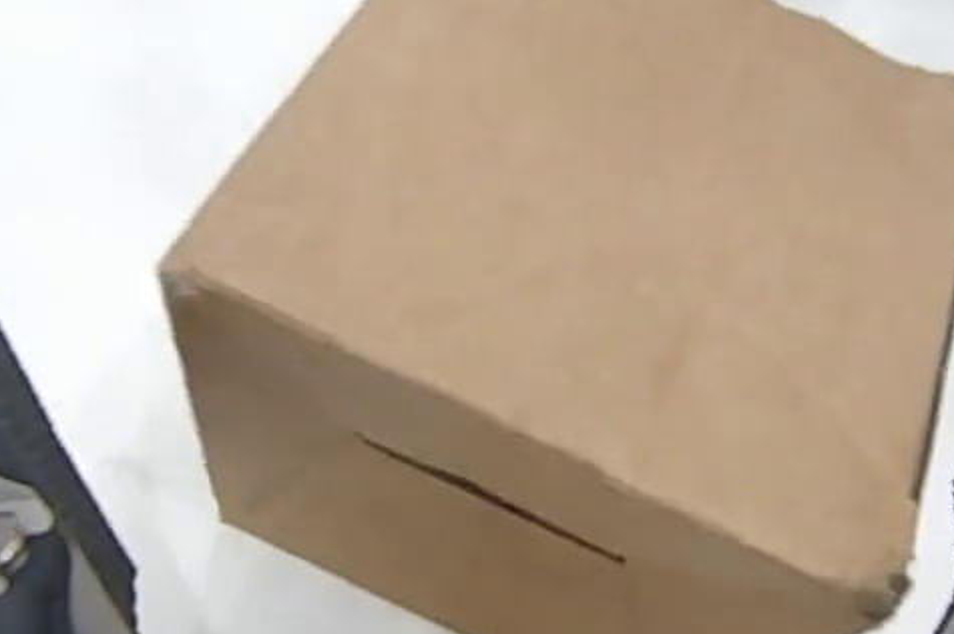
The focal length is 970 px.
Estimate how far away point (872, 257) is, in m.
0.11
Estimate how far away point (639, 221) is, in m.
0.10
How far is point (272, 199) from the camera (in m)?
0.09
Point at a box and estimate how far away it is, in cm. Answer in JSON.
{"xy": [563, 318], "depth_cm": 9.2}
